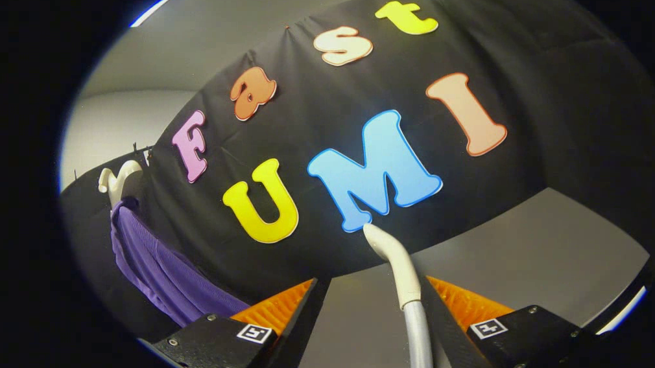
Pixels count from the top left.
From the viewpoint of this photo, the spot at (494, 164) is 48cm away.
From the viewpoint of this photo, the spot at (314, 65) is 64cm away.
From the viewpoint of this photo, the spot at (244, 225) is 80cm away.
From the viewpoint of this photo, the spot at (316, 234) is 71cm away.
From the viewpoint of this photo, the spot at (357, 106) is 61cm away.
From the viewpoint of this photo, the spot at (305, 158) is 69cm away.
